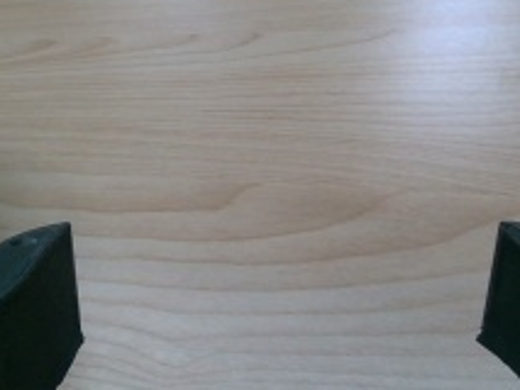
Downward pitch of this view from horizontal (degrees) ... 50
